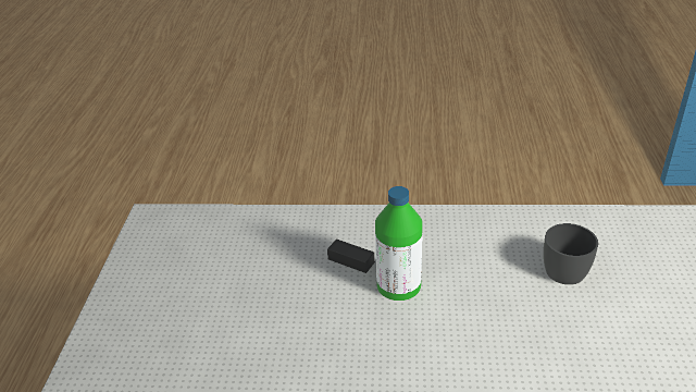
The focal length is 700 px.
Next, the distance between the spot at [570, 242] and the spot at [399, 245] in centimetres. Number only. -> 30.2
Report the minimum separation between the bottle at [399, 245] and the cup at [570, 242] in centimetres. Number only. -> 19.2
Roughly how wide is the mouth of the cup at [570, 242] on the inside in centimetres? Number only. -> 7.3
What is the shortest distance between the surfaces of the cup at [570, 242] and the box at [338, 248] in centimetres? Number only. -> 26.6
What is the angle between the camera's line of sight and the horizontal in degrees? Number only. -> 37
